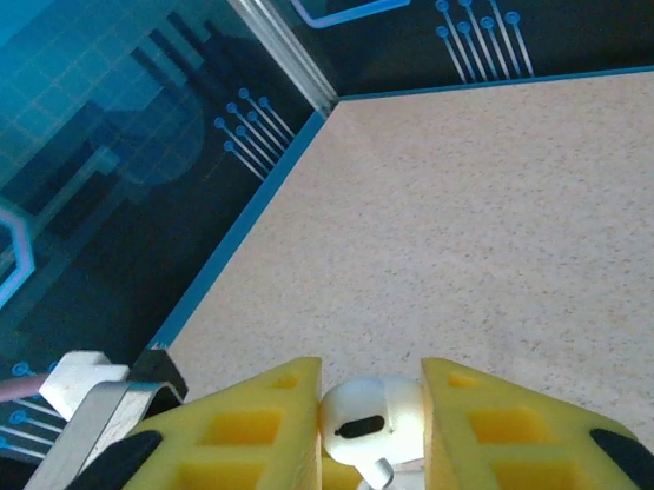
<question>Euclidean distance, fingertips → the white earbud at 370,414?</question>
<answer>The Euclidean distance from the gripper fingertips to the white earbud at 370,414 is 1.1 centimeters.</answer>
